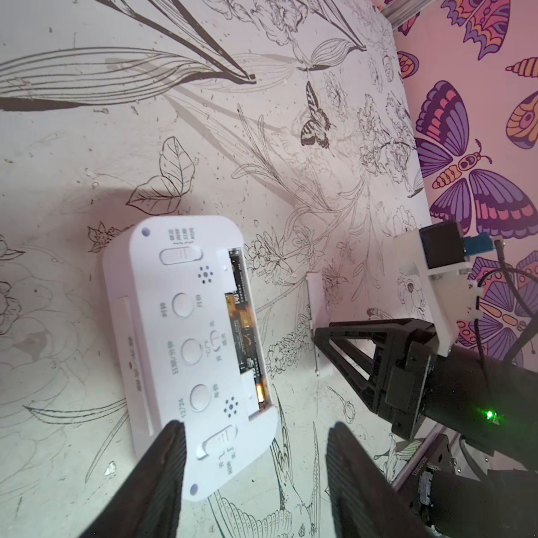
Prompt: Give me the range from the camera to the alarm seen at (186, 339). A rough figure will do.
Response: About 16 centimetres.

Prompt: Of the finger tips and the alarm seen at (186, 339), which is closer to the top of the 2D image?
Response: The alarm seen at (186, 339).

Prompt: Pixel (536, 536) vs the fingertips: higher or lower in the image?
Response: Lower.

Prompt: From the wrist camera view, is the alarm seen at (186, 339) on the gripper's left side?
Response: Yes.

